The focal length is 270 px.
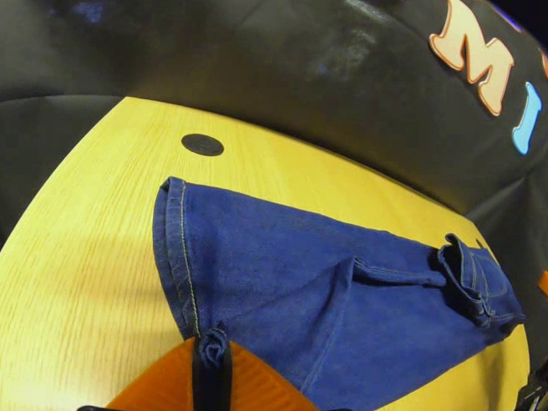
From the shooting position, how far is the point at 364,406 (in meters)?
0.14

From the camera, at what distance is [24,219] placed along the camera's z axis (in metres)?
0.14

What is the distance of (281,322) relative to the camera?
0.17 m

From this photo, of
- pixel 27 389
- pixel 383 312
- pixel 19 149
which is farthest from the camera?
pixel 19 149

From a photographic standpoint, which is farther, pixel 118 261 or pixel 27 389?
pixel 118 261

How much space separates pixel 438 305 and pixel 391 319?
11.9 centimetres

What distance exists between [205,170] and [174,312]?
18.9cm

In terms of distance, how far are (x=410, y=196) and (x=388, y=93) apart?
0.28 m

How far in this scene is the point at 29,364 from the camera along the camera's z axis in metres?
0.07

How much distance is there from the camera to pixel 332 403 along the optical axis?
0.444 ft

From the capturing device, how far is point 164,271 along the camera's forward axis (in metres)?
0.17

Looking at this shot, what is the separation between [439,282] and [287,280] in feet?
0.82

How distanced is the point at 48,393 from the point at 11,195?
47.5 cm

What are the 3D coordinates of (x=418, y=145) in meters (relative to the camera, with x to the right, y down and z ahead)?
(0.318, -0.154, 0.511)

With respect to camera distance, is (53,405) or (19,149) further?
(19,149)

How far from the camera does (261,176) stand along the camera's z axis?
0.33 m

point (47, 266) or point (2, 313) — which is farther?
point (47, 266)

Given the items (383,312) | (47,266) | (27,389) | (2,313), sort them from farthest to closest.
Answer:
(383,312)
(47,266)
(2,313)
(27,389)

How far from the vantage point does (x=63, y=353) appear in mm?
93

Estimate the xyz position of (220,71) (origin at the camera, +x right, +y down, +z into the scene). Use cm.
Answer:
(-6.7, -23.4, 35.5)

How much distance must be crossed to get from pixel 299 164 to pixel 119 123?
26.8 centimetres

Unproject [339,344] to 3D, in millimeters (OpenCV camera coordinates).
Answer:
(57, 119, 179)

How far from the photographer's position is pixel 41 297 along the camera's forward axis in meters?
0.11
